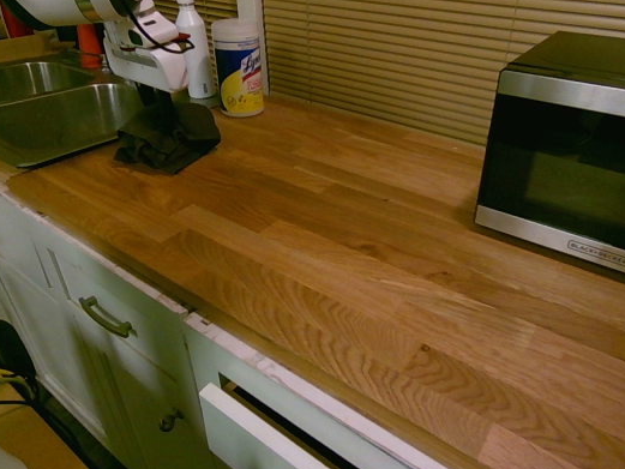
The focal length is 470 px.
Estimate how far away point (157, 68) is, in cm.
77.8
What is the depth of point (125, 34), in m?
0.755
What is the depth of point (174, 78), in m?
0.779
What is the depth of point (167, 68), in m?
0.766
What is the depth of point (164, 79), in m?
0.775
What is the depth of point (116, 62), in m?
0.862
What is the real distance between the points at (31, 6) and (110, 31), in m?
0.129
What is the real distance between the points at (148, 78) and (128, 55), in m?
0.057
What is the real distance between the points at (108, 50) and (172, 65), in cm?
17.9
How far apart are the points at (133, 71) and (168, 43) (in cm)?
11.0
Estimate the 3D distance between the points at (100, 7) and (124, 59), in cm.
18.6
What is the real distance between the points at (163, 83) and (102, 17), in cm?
13.8
